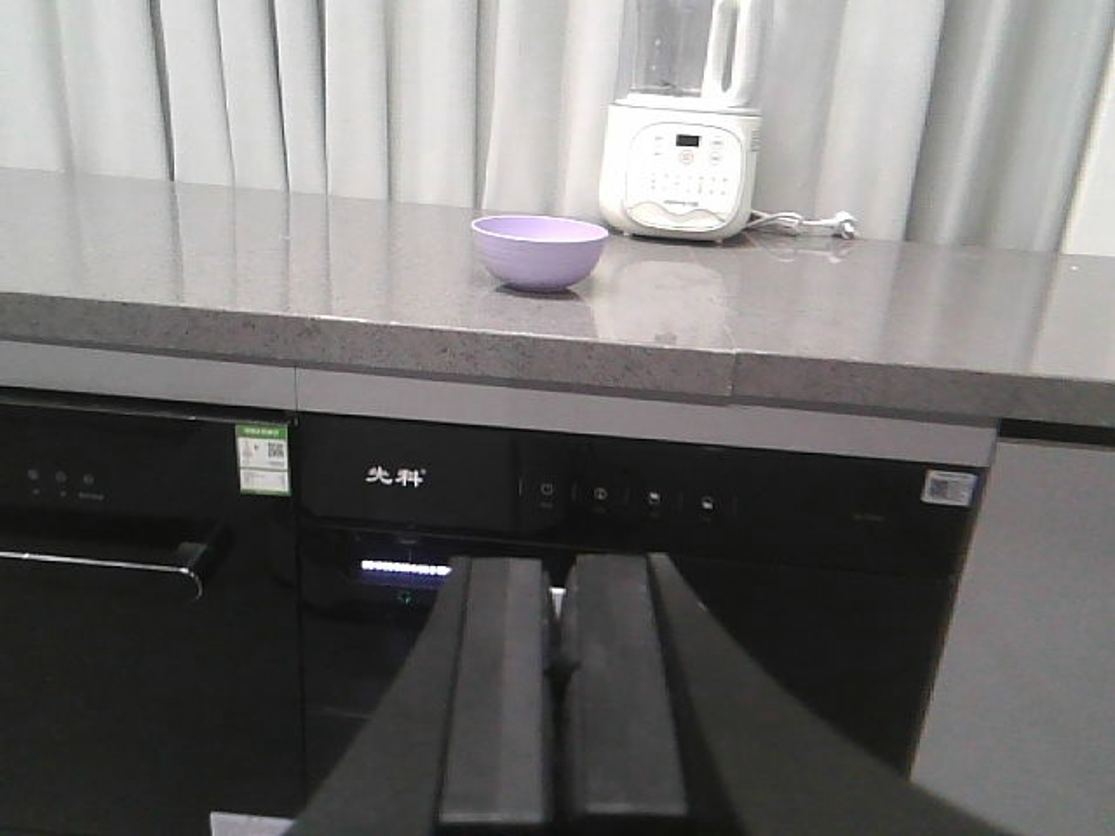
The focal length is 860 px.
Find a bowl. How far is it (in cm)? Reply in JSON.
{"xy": [542, 251], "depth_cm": 77.4}
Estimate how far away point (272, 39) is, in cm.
123.6
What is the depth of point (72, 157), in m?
1.334
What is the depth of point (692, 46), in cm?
111.5
